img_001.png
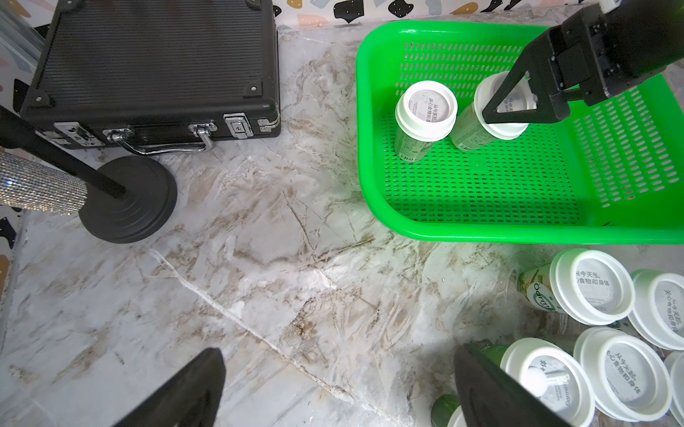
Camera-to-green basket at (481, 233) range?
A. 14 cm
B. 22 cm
B.
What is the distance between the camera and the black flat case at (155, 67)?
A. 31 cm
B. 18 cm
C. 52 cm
A.
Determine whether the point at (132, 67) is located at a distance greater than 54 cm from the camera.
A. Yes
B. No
B.
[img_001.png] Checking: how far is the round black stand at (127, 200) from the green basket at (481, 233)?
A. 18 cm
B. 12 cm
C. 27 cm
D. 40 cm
D.
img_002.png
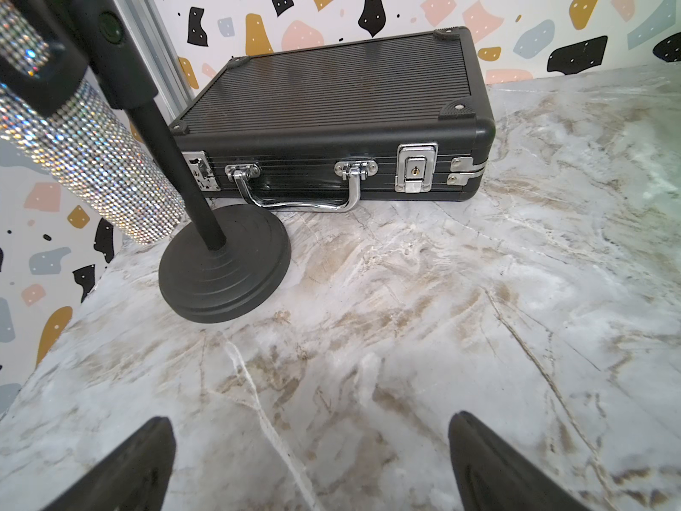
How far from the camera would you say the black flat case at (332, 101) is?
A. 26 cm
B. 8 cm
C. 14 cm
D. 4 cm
A.
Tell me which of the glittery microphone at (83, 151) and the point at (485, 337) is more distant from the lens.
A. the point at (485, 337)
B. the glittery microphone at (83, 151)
A.
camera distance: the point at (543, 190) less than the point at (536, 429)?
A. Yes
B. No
B.
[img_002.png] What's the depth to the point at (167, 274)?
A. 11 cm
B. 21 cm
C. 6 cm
B.
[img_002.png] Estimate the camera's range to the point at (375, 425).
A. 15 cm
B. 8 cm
A.
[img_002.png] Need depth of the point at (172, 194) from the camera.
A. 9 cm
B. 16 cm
B.
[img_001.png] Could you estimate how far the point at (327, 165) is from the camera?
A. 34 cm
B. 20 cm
A.
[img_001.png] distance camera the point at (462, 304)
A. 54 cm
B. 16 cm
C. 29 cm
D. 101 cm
C.
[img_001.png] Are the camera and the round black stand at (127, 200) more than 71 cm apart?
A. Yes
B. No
B.
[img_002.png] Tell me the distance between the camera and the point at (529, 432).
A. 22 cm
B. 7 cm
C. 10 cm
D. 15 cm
D.
